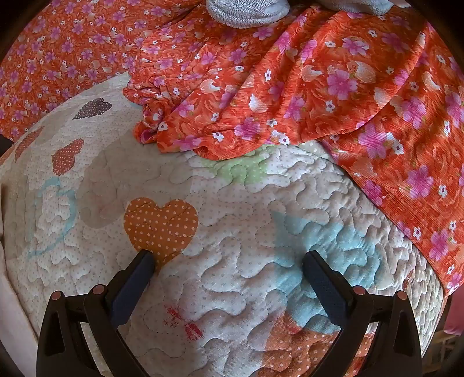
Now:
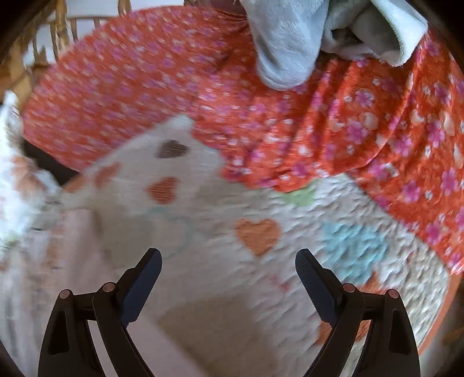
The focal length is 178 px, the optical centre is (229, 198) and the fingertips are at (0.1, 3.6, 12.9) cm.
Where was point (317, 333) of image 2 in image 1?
out of view
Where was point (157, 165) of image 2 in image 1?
[72, 126]
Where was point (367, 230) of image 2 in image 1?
[350, 234]
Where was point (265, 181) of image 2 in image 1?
[187, 141]
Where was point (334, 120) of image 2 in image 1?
[308, 66]
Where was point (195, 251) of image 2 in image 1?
[72, 245]
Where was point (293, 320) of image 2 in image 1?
out of view
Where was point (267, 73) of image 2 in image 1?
[216, 2]
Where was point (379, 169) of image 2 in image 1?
[375, 139]
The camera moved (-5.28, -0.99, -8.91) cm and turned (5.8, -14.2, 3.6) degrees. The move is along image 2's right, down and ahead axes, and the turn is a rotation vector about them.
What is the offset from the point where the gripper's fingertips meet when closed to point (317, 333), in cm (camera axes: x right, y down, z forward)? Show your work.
In image 1: out of view, so can't triangulate
Depth ≈ 11.7 cm
Right of the camera ≈ 8.5 cm
Down from the camera ≈ 12.9 cm
From the fingertips = (right, down, depth) - fingertips = (8.5, 12.9, 11.7) - (0.1, 3.6, 12.9) = (8.4, 9.3, -1.2) cm
Between the fingers? no
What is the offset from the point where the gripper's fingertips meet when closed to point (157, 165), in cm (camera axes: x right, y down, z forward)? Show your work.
In image 1: (72, 126)
Lens distortion: too large to triangulate
Depth ≈ 32.9 cm
Right of the camera ≈ -14.2 cm
Down from the camera ≈ -6.5 cm
From the fingertips = (right, down, depth) - fingertips = (-14.2, -6.5, 32.9) - (0.1, 3.6, 12.9) = (-14.3, -10.1, 20.0) cm
Between the fingers? no
